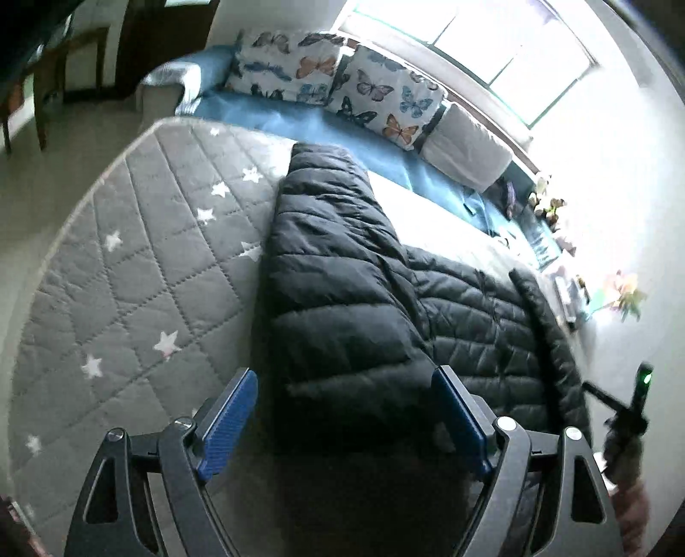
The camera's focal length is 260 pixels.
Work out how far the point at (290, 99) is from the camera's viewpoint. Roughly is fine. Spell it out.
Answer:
One hundred ten centimetres.
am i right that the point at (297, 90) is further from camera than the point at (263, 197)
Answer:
Yep.
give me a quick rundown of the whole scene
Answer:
A black quilted puffer garment is lying on a grey quilted cover with white stars, with two gripper fingers in the foreground. Behind it is a blue sofa with cushions under a bright window. A person's hand at the right edge is holding a dark device with a green light.
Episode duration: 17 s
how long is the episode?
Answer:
17 s
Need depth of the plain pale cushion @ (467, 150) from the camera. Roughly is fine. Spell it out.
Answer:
One hundred thirty-four centimetres.
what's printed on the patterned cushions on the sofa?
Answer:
Colorful butterflies
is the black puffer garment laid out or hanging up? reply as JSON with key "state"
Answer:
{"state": "laid out"}
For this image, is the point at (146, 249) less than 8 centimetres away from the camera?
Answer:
Nope.
